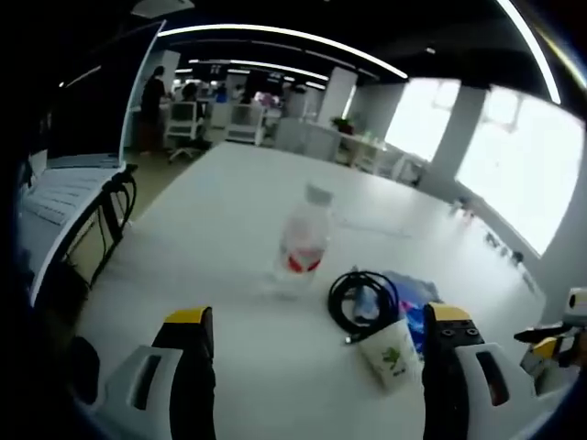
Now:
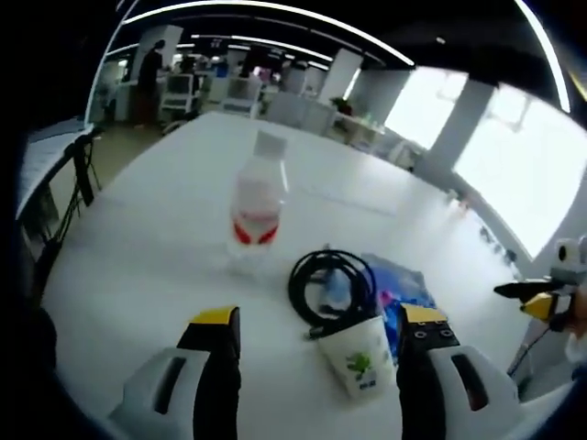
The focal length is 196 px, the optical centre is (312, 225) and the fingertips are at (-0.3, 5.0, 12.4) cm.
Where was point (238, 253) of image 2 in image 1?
[286, 280]
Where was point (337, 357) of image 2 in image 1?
[374, 355]
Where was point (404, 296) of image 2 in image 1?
[420, 304]
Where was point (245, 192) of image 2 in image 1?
[297, 231]
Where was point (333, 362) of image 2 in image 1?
[370, 359]
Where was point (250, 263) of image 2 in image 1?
[296, 287]
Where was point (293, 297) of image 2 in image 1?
[333, 312]
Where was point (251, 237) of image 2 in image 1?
[302, 267]
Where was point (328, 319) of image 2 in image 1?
[363, 327]
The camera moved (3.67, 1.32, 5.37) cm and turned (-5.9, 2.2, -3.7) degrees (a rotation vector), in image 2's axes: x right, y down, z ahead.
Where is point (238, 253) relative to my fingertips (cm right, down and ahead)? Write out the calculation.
Same point in image 1: (286, 280)
Lens distortion: too large to triangulate
Depth ≈ 20.9 cm
Right of the camera ≈ -8.5 cm
Down from the camera ≈ 3.2 cm
From the fingertips = (right, down, depth) - fingertips = (-8.5, 3.2, 20.9) - (-0.3, 5.0, 12.4) = (-8.2, -1.8, 8.5) cm
Between the fingers? no
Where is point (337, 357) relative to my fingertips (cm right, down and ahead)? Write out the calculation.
Same point in image 1: (374, 355)
Lens distortion: too large to triangulate
Depth ≈ 15.7 cm
Right of the camera ≈ 2.4 cm
Down from the camera ≈ 12.9 cm
From the fingertips = (right, down, depth) - fingertips = (2.4, 12.9, 15.7) - (-0.3, 5.0, 12.4) = (2.7, 7.9, 3.3) cm
Between the fingers? no
